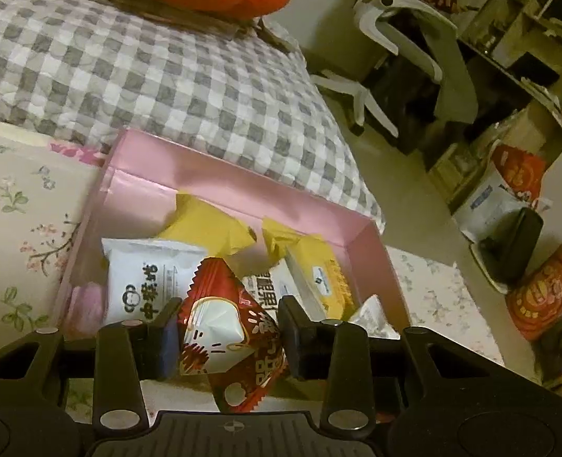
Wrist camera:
[request] Need depth of the surface at [550, 159] from the camera.
[reply] roughly 155.9 centimeters
[request] distance camera the surface at [324, 203]
[reply] roughly 35.9 centimeters
[request] What's the z-distance of the surface at [377, 10] from the camera?
[reply] roughly 141.8 centimeters
